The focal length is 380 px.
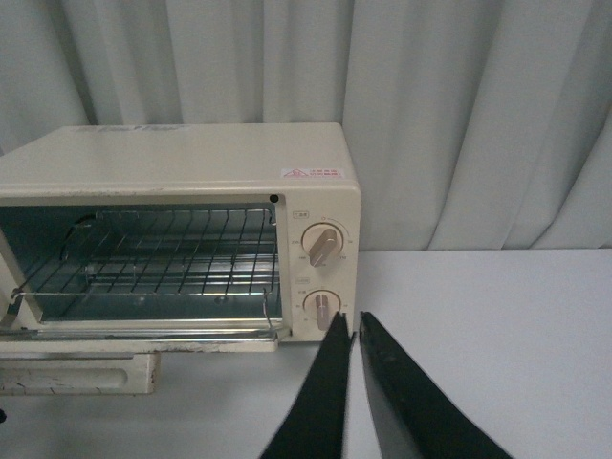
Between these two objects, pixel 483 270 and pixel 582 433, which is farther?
pixel 483 270

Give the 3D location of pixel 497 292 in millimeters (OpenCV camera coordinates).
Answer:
(260, 79, 515)

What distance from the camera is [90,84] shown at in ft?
1.544

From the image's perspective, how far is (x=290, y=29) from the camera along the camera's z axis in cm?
41.4

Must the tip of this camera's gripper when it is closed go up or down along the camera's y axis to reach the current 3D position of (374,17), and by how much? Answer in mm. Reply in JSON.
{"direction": "up", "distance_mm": 254}

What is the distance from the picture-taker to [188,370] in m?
0.403

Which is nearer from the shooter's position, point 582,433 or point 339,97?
point 582,433

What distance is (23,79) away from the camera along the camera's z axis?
1.447 ft

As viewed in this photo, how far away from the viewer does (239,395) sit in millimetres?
379

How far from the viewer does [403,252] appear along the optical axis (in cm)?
59.1

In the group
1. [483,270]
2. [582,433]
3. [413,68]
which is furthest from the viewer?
[483,270]

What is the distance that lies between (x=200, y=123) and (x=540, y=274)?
51.4cm

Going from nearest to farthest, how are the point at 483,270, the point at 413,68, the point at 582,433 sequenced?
the point at 582,433
the point at 413,68
the point at 483,270

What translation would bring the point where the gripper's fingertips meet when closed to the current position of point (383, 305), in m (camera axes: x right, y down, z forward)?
(0.092, 0.070, 0.393)

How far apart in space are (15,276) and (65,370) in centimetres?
16.6

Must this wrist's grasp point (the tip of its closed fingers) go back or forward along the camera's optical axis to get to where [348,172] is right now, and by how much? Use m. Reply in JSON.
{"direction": "forward", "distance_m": 0.233}

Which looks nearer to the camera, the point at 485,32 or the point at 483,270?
the point at 485,32

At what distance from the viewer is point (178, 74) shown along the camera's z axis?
439mm

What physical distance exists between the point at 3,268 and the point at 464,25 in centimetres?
53.0

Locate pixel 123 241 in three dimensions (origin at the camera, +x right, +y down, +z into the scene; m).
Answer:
(-0.248, 0.010, 0.514)

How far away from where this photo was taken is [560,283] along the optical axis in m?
0.528

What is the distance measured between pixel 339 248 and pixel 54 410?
12.48 inches

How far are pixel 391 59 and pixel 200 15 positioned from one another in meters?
0.214

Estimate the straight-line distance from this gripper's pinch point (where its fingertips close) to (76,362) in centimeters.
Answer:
22.0

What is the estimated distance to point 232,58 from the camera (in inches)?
16.92

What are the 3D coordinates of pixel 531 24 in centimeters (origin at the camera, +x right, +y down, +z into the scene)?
(23.5, -22.0, 39.5)

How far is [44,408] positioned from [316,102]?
0.436 metres
